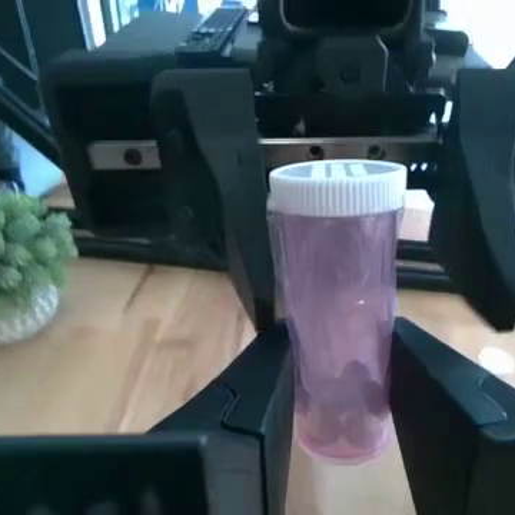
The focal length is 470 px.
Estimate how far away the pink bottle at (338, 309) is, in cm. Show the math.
True size ≈ 2.3 cm
Opposite edges: (282, 306), (395, 314)
Size in pixels = √((395 − 282)² + (314 − 306)²) = 113 px
Distance = focal length × true size ÷ size in pixels = 470 × 2.3 ÷ 113 = 9.6 cm
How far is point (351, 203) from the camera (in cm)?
8.4
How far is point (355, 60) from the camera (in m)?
0.15
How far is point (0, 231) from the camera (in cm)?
38.3
